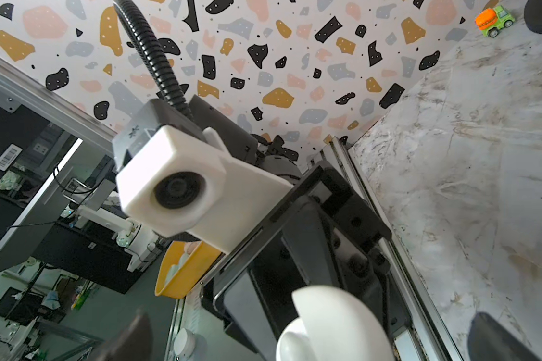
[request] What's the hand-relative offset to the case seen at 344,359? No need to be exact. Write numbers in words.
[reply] right by one centimetre, down by zero centimetres, back by one centimetre
